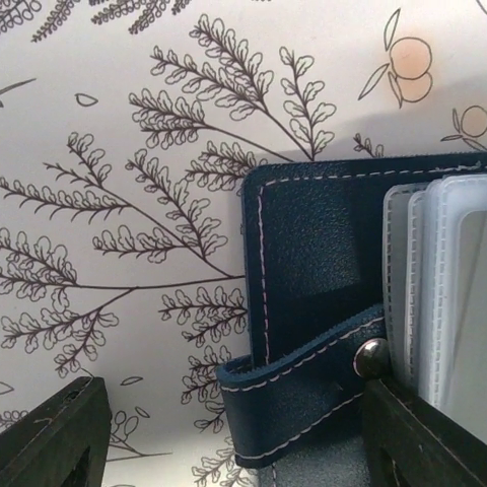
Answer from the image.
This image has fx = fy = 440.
From the camera's view, the hand is located, with respect to the wallet at pixel <316, 436>, on the left.
The displacement taking the narrow blue closing strap at pixel <283, 396> to the wallet at pixel <316, 436>, expressed in the camera's left/right, up/down and forward/back, is 0.3 inches right, 0.4 inches down and 0.3 inches forward.
